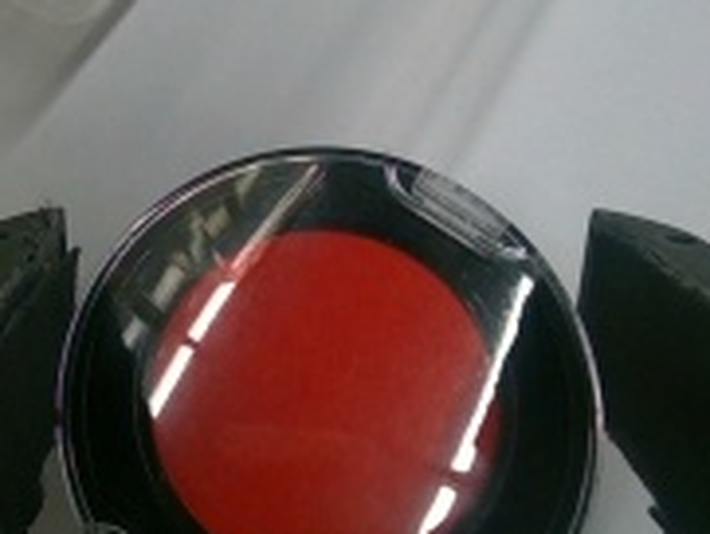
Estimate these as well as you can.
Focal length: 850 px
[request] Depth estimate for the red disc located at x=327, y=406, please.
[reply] 8 centimeters
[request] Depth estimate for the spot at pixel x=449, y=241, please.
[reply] 9 centimeters
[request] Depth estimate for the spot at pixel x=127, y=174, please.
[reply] 14 centimeters
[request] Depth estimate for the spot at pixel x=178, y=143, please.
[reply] 14 centimeters
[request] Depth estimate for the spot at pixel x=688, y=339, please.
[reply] 8 centimeters
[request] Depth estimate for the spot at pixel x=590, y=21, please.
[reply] 16 centimeters
